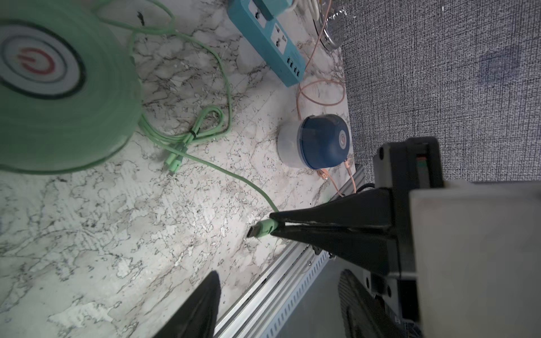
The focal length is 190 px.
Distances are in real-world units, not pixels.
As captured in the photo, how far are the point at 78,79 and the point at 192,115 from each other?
153 millimetres

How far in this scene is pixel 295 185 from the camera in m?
0.409

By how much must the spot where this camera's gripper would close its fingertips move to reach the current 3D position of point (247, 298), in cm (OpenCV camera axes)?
(-4.8, 14.4, 21.6)

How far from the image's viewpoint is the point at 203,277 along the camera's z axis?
25.3cm

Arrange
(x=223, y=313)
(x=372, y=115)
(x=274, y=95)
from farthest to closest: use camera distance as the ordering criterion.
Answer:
1. (x=372, y=115)
2. (x=274, y=95)
3. (x=223, y=313)

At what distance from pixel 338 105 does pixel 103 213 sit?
560 millimetres

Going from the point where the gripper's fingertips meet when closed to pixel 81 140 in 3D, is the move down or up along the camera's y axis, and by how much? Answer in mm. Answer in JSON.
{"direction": "up", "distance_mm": 65}

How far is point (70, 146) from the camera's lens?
90mm

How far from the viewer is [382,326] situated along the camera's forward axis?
62 mm

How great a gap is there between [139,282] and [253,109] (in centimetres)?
25.8

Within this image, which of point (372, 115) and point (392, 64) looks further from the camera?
point (372, 115)

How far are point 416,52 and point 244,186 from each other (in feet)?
1.958

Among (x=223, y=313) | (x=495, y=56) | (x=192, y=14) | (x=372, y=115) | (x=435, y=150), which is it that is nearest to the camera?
(x=435, y=150)

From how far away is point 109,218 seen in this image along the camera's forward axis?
0.179 metres

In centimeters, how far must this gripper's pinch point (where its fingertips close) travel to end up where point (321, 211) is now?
4.4

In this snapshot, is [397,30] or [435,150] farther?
[397,30]

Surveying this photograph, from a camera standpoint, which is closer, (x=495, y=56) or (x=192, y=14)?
(x=192, y=14)

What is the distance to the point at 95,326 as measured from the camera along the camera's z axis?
6.85 inches

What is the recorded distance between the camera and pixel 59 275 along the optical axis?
157mm

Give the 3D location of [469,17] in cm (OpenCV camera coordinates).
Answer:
(46.1, -34.8, 45.1)

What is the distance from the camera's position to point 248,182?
0.304 metres

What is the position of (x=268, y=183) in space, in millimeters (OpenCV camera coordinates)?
(-13, 20, 344)

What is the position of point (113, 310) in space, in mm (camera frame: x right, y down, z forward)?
(-159, 126, 183)

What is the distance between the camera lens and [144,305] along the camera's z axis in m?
0.203

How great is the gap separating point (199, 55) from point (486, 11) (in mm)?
647

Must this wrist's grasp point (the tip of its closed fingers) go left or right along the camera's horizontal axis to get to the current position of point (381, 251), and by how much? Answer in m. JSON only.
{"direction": "right", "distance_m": 0.056}

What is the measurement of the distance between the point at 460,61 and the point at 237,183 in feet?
2.080
